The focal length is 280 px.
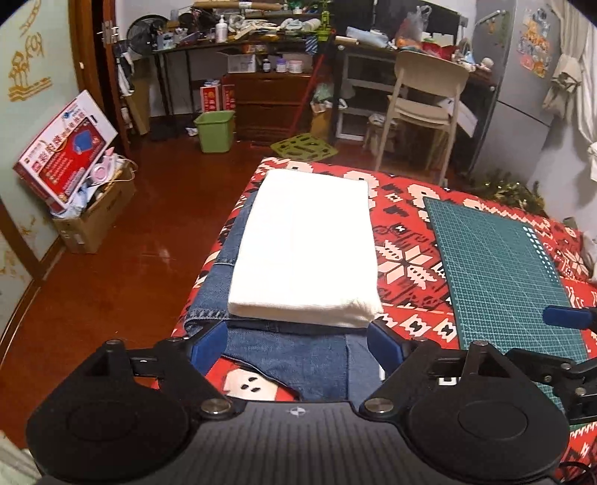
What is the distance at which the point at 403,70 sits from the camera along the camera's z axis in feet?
3.124

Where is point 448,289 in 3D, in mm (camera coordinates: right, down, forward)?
(205, 40, 341)

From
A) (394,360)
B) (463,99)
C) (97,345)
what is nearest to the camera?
(394,360)

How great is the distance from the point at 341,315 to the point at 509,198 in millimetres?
1743

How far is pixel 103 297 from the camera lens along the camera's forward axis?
0.885 metres

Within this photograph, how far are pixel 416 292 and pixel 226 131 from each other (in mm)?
1571

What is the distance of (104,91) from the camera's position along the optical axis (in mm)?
1134

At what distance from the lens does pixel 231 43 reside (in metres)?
1.270

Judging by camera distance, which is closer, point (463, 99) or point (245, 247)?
point (245, 247)

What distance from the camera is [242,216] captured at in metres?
0.369

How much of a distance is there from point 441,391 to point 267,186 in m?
0.315

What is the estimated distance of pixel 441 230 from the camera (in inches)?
16.78

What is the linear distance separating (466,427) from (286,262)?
0.225 m

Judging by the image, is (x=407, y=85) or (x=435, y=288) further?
(x=407, y=85)

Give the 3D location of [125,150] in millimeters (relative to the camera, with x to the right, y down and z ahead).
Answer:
(-1147, -728, 1476)

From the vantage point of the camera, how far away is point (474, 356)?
0.081 metres

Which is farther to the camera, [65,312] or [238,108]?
[238,108]

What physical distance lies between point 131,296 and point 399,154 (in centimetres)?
169.9

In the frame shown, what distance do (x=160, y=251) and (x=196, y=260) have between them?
18.1 centimetres

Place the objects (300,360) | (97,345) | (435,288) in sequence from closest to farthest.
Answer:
1. (300,360)
2. (435,288)
3. (97,345)

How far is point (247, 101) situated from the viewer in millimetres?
1555

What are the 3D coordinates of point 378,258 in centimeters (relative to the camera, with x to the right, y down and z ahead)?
(11.1, -0.3, 37.3)

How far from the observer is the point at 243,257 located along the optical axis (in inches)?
10.34
